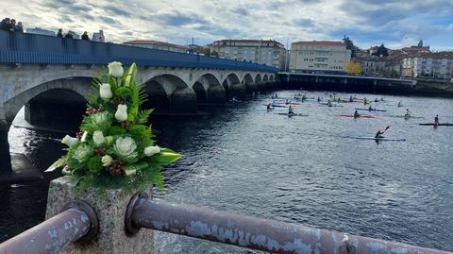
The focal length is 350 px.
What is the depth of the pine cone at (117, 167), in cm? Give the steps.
Edge pixels: (108, 167), (123, 167)
True span ≈ 11.8 cm
Apparent span = 123 − 108 = 15 px
Depth = focal length × true span ÷ apparent span = 350 × 11.8 ÷ 15 = 275.3 cm
